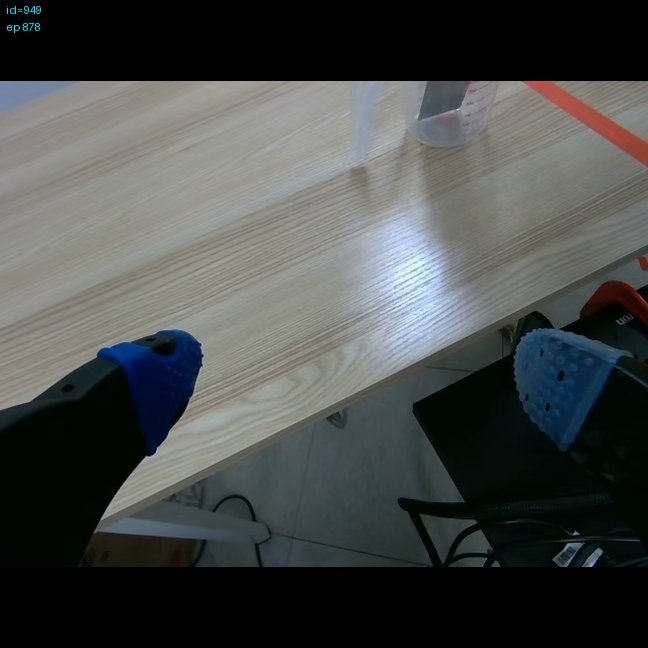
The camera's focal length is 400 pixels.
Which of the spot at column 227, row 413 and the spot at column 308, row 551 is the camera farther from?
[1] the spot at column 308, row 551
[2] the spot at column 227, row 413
1
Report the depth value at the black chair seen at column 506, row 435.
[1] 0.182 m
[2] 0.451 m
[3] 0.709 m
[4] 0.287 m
2
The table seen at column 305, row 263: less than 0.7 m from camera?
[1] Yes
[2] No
1
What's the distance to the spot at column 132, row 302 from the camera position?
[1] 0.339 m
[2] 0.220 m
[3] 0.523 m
1
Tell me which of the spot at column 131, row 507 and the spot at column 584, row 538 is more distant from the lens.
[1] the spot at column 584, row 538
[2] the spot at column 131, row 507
1
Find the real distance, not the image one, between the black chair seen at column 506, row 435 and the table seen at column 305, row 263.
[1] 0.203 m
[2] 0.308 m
2
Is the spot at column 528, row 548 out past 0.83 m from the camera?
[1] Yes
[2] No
2
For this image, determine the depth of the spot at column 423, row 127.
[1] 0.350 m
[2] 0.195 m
1
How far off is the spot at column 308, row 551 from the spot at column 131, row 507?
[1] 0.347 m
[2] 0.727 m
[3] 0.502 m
2
